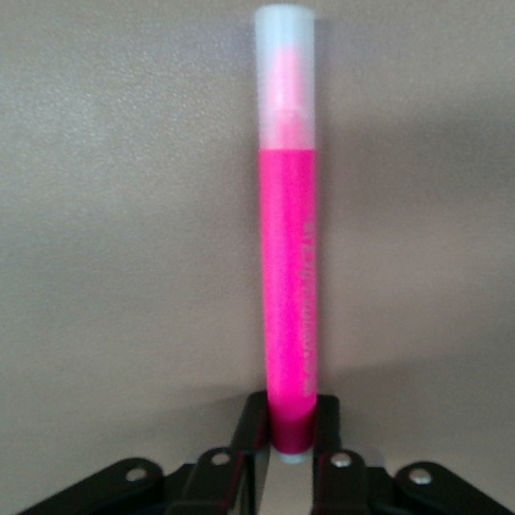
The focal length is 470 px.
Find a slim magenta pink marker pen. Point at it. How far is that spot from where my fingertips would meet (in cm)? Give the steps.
Where the fingertips would meet: pixel (295, 426), depth ≈ 16.4 cm
Slim magenta pink marker pen: pixel (283, 26), depth ≈ 11.9 cm
Ahead = object depth − fingertip depth = 11.9 − 16.4 = -4.5 cm
Right of the fingertips ≈ 0.0 cm
Down from the fingertips ≈ -11.8 cm
Distance = √(ahead² + right² + down²) = √((-4.5)² + 0.0² + (-11.8)²) = 12.6 cm
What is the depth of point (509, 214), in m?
0.14
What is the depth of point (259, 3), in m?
0.13
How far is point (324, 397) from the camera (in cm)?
15.4
